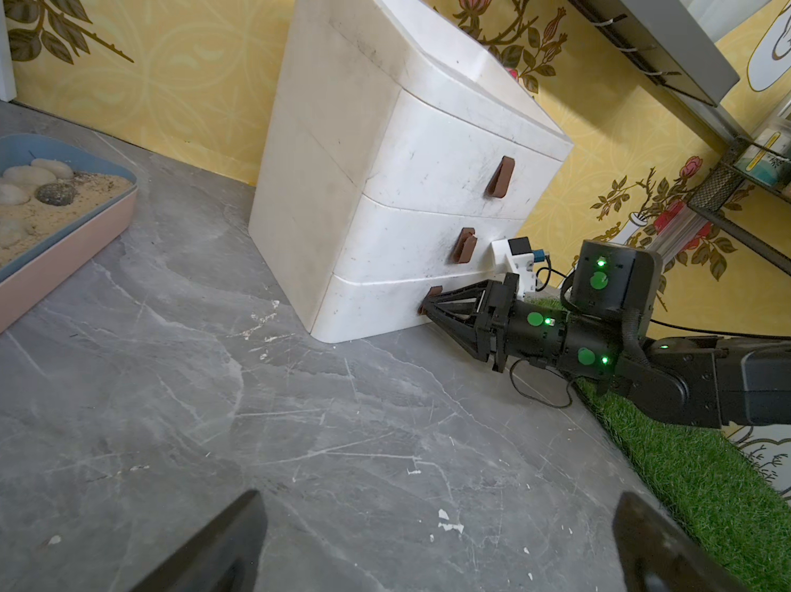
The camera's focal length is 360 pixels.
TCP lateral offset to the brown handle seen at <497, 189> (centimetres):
right: 6.3
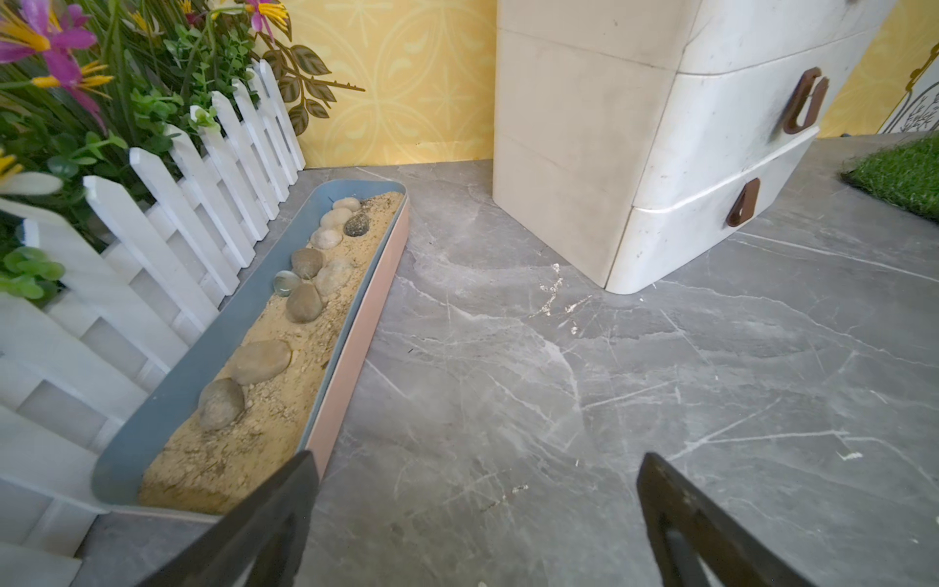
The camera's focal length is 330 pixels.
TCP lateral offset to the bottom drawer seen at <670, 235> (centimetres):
right: 15.0
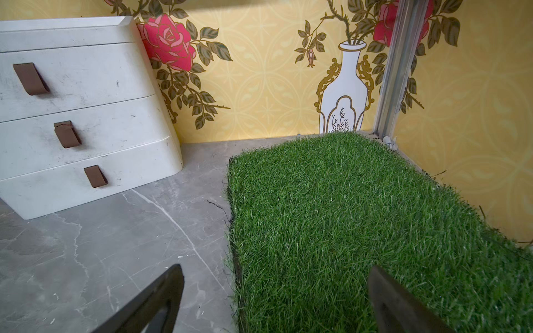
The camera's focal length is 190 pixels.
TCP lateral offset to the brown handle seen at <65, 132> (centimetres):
left: 33.5
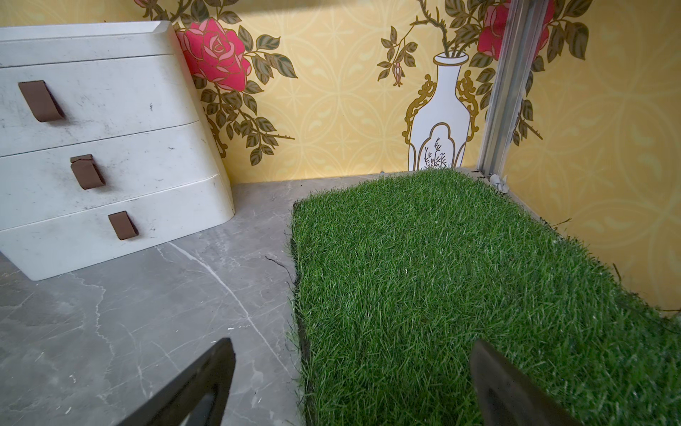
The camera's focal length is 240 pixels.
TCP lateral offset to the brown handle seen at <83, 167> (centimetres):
left: 33.5
